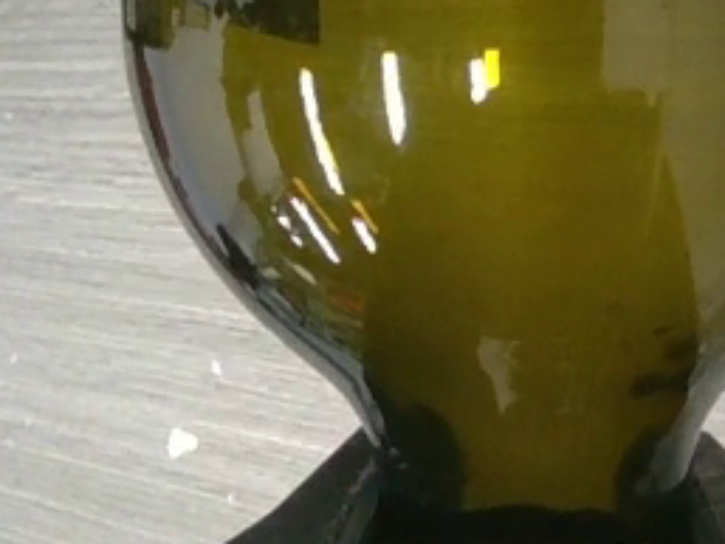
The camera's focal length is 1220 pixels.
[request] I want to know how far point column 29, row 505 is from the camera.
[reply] About 371 millimeters
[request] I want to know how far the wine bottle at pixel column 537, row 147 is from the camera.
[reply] About 87 millimeters
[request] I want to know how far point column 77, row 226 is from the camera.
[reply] About 329 millimeters
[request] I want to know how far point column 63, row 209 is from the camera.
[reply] About 331 millimeters
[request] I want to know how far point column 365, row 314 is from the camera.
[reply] About 97 millimeters
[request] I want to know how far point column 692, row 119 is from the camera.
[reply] About 86 millimeters
